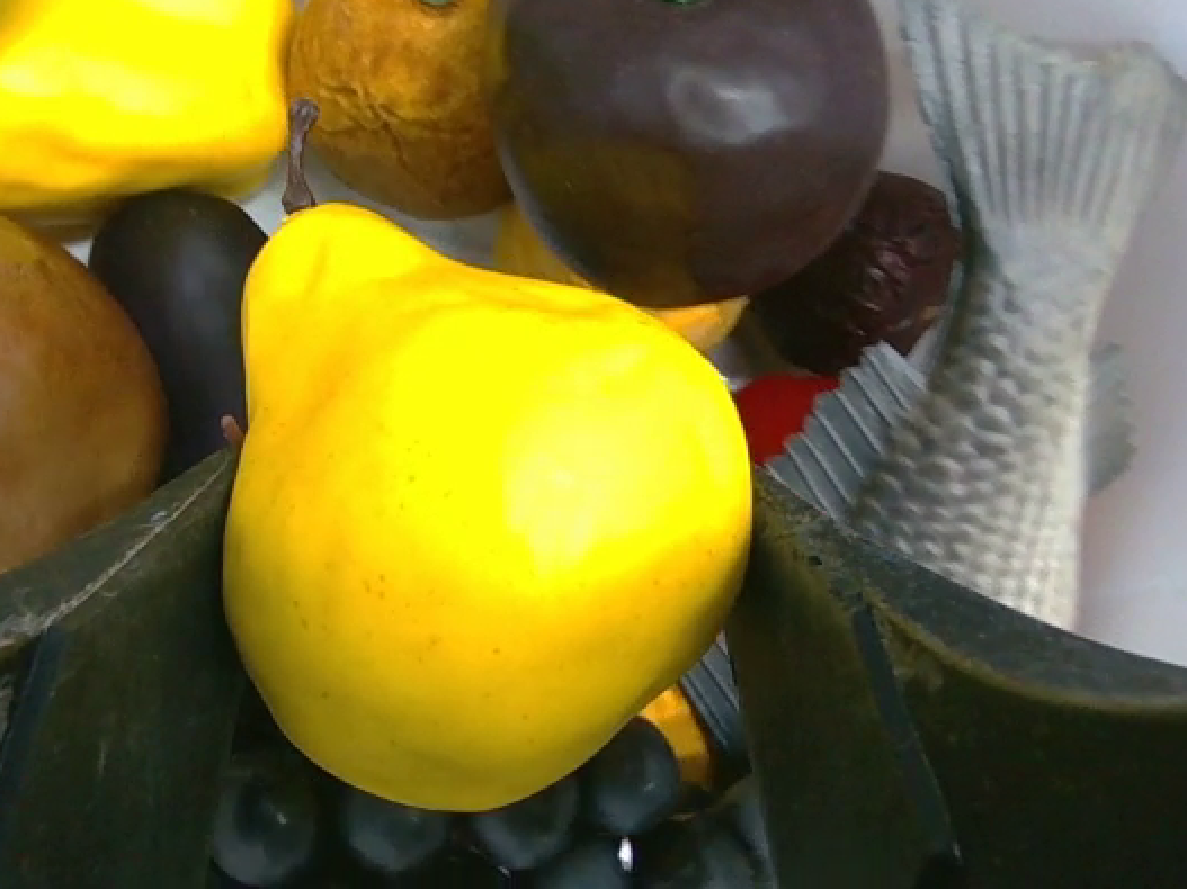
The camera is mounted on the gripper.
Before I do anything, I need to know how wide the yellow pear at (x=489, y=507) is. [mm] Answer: 62 millimeters
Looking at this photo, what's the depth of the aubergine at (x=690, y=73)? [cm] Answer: 13.0 centimeters
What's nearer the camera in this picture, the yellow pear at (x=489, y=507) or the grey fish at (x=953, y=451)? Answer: The yellow pear
